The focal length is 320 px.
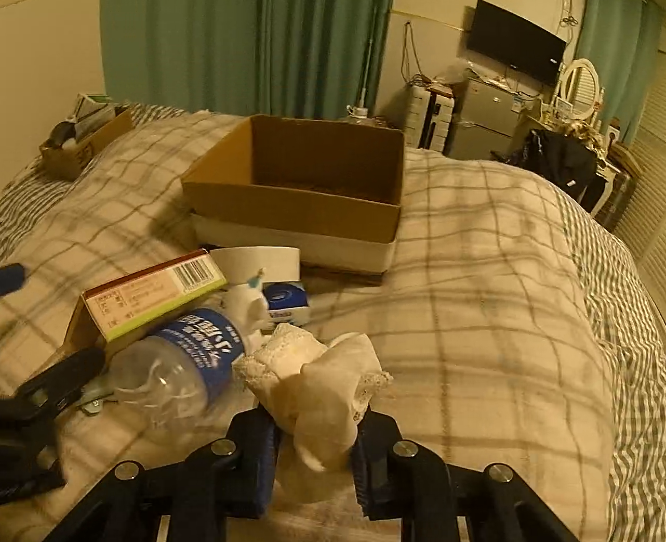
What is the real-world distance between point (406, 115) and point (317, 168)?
175.6 cm

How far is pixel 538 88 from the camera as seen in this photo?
1767 mm

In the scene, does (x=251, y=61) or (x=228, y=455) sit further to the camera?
(x=251, y=61)

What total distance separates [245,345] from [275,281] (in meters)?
0.07

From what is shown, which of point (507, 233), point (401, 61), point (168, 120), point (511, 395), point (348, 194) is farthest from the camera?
point (401, 61)

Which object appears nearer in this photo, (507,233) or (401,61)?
(507,233)

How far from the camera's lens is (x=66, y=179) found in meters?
0.52

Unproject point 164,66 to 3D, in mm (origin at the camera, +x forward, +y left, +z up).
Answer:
(1065, 715, 937)

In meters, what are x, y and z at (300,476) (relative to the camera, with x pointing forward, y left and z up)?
(0.086, 0.010, -0.065)

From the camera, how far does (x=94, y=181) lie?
0.36 m

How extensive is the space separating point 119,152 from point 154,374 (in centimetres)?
44.5

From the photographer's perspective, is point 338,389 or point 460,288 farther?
point 460,288

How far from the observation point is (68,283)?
0.21 meters

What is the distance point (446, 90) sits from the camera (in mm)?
1724

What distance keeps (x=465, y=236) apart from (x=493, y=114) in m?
1.90

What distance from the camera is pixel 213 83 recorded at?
5.131 ft

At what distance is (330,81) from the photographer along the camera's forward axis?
7.009 ft

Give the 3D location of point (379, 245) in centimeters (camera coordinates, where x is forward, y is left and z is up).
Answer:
(30.8, -4.5, 2.5)

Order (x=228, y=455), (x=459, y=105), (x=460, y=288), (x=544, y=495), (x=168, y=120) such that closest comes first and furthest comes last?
(x=228, y=455)
(x=544, y=495)
(x=460, y=288)
(x=168, y=120)
(x=459, y=105)

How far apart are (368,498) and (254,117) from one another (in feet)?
1.51

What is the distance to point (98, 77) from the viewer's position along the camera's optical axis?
682mm

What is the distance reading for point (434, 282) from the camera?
318mm

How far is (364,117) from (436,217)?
1606 millimetres
